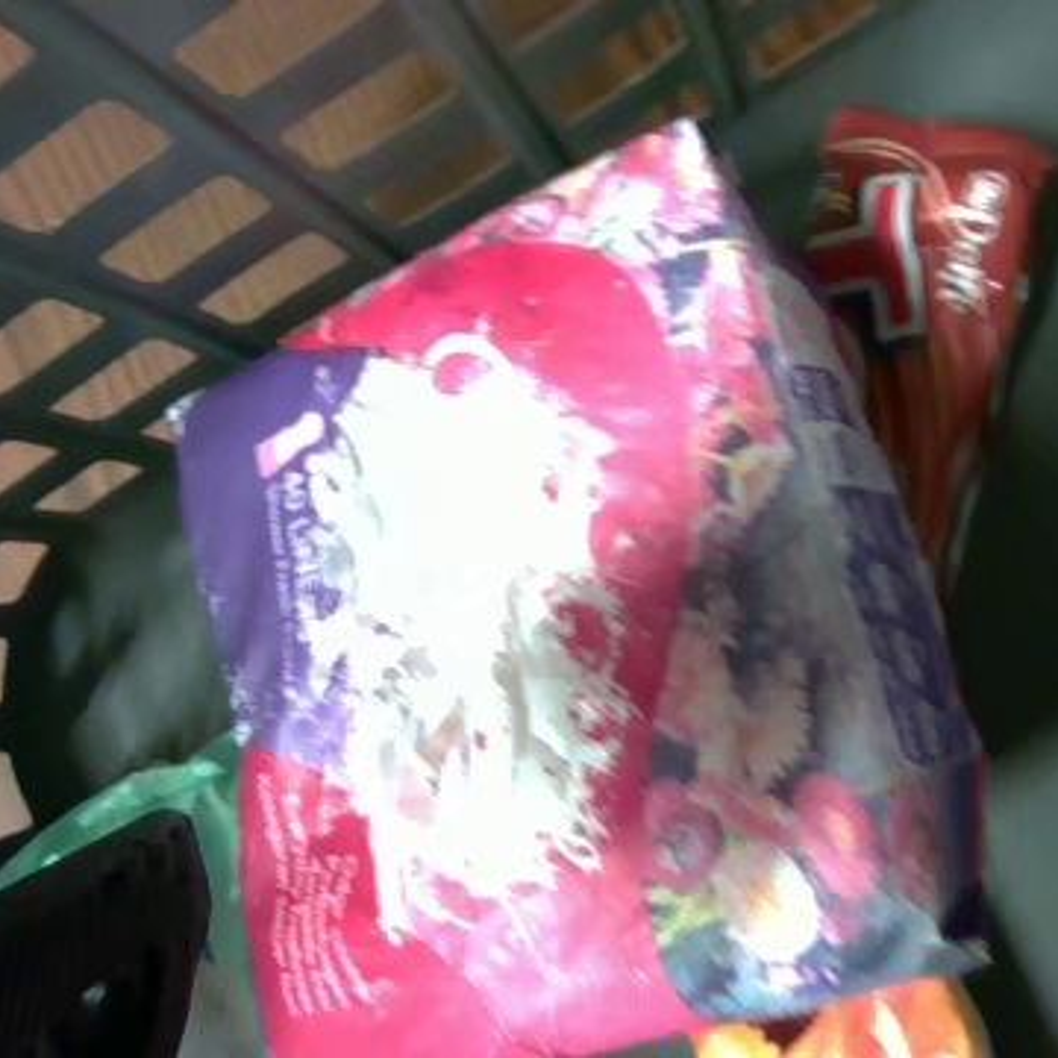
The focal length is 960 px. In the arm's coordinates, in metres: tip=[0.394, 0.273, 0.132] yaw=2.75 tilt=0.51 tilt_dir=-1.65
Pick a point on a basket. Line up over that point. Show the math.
Basket: at (54, 192)
Where the gripper would land: (694, 790)
Error right in the image ≈ -0.089 m
Error up in the image ≈ 0.079 m
Image right, in the arm's axes = (cos(yaw), sin(yaw)) = (cos(2.75), sin(2.75)) = (-0.924, 0.382)
Image up, in the arm's axes = (-sin(yaw), cos(yaw)) = (-0.382, -0.924)
Move = error right × image right + error up × image up = -0.089 × (-0.924, 0.382) + 0.079 × (-0.382, -0.924) = (0.052, -0.107) m
New position = tip + move = (0.394, 0.273) + (0.052, -0.107) = (0.446, 0.166) m
Length of the move = √(0.052² + (-0.107)²) = 0.119 m
Lined up before moving (within 0.02 m)? 0.119 ≥ 0.02, so no
